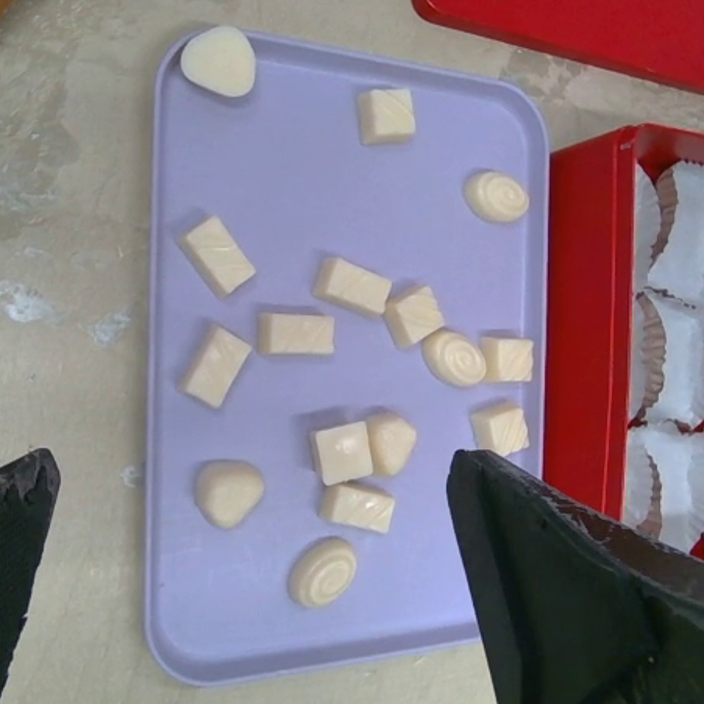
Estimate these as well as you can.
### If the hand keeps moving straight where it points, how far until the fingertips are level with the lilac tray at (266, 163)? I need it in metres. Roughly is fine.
0.21

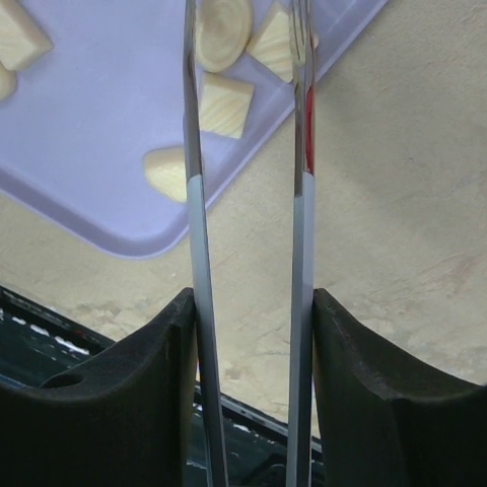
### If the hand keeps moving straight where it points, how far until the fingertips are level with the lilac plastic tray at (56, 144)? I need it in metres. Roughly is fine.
0.11

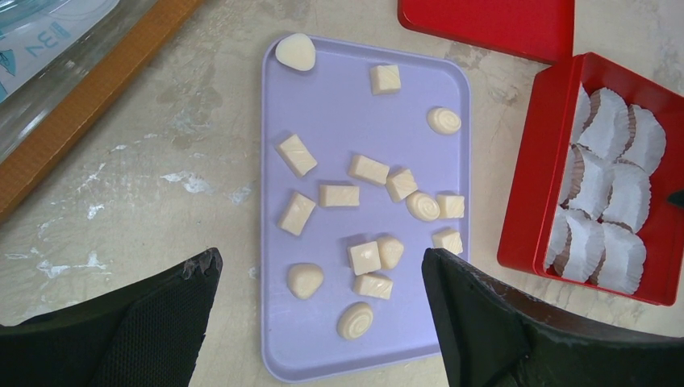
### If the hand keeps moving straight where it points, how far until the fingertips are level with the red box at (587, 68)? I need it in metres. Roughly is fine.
0.28

